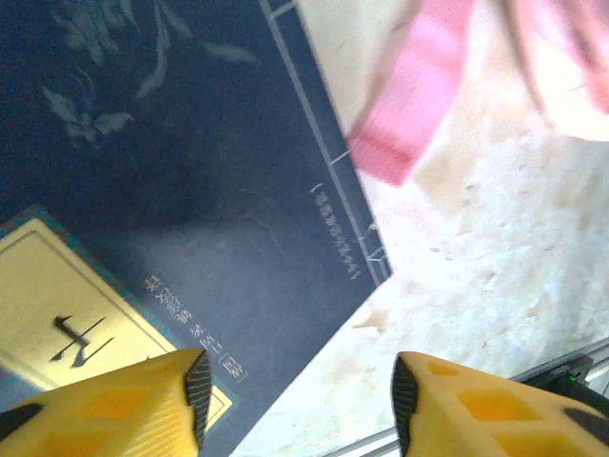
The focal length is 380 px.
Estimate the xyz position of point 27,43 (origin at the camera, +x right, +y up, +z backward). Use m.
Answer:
(-0.057, 0.039, -0.077)

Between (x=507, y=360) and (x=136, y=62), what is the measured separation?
1.163 feet

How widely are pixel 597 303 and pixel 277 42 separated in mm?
482

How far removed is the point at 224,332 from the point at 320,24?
10.8cm

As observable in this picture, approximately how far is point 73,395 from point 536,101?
246mm

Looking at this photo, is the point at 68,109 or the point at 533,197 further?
the point at 533,197

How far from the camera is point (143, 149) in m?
0.096

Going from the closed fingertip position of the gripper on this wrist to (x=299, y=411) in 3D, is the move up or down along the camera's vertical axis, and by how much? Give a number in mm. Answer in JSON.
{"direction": "down", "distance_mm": 55}

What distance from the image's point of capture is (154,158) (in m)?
0.098

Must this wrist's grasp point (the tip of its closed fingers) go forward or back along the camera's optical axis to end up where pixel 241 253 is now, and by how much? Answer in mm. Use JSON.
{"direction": "forward", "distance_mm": 29}

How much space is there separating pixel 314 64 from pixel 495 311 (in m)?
0.237

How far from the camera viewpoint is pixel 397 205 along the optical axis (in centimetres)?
17.2

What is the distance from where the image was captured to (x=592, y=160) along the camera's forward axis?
27.6 cm

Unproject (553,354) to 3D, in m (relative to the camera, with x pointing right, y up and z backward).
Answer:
(0.270, -0.130, -0.392)

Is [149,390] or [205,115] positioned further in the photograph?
[205,115]

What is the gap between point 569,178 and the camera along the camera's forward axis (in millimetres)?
265

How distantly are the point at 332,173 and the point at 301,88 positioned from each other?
1.26 inches

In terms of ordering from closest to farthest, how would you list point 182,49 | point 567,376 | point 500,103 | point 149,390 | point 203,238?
point 149,390, point 182,49, point 203,238, point 500,103, point 567,376

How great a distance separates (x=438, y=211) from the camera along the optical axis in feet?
0.629

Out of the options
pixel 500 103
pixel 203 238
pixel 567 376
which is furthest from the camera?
pixel 567 376

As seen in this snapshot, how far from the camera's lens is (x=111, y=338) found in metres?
0.108

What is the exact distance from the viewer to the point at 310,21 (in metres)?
0.119

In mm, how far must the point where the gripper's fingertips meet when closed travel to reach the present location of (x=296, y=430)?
116

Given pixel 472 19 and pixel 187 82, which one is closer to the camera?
pixel 187 82

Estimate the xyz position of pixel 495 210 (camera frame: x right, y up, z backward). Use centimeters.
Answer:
(11.8, 1.2, -22.3)

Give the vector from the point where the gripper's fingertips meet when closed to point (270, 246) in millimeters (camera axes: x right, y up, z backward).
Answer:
(-10, 29, -35)

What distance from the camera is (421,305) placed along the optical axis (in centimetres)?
21.2
